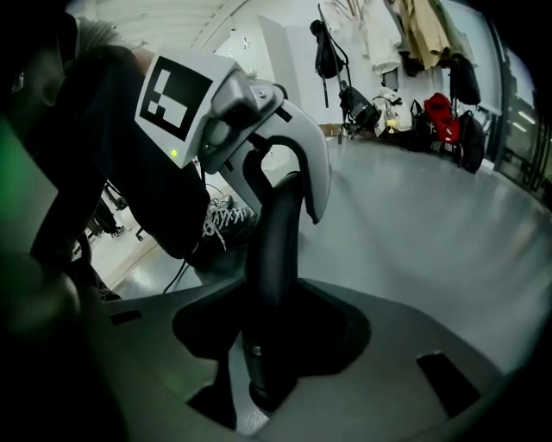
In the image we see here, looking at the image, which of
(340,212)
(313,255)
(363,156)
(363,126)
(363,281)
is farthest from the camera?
(363,126)

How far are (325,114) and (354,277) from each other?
175.1cm

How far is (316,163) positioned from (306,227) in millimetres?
238

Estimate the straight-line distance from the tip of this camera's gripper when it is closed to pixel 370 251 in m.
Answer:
0.25

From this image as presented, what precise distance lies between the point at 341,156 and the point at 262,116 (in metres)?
0.81

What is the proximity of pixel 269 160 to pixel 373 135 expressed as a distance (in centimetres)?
127.3

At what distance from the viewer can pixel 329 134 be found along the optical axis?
1.37 metres

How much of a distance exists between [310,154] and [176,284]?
1.317 feet

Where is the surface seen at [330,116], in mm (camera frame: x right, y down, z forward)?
(685, -1150, 1241)

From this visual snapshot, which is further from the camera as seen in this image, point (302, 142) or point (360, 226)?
point (360, 226)

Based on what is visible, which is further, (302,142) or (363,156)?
(363,156)

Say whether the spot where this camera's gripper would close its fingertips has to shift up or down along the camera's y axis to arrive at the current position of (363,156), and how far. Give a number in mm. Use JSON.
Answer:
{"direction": "up", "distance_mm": 410}

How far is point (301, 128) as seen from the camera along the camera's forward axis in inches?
3.83

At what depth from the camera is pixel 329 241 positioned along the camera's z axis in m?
0.28

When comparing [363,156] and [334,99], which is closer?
[363,156]

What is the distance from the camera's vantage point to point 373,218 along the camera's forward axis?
295mm

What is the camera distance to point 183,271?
0.30 meters

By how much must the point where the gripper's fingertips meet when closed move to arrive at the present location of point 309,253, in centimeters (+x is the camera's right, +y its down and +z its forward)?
(8.6, 2.8, 15.9)

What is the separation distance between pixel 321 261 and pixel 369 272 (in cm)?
9.6

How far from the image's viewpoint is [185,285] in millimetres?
266

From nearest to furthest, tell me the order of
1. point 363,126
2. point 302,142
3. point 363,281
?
point 302,142 < point 363,281 < point 363,126

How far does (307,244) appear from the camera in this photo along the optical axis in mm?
285

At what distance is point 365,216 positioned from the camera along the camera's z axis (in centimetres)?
30.8

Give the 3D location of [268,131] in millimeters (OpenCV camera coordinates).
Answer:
(-3, -73, 103)

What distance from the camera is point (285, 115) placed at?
0.10 metres

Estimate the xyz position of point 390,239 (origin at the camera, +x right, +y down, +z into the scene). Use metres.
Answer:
(0.270, 0.056, 0.236)

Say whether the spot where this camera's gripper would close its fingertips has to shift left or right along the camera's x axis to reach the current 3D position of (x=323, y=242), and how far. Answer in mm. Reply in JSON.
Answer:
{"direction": "right", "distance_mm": 121}
